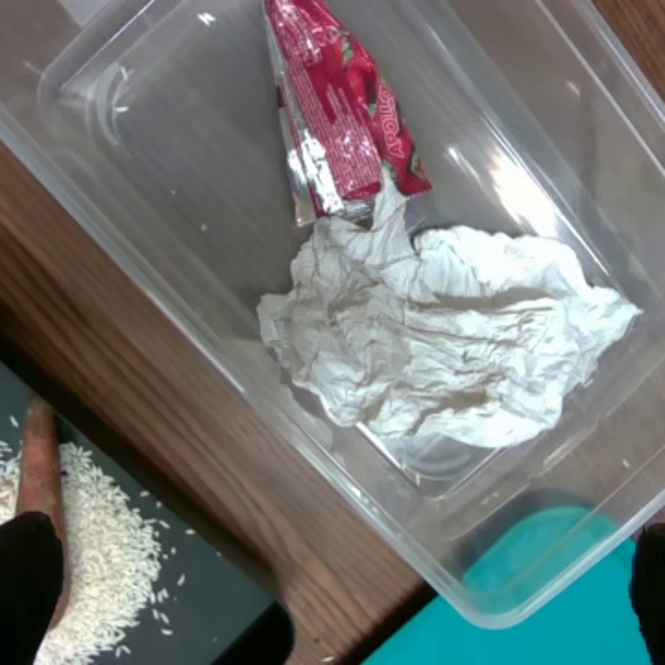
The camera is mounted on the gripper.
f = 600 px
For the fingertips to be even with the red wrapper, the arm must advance 8.3 inches.
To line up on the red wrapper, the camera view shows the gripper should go up.
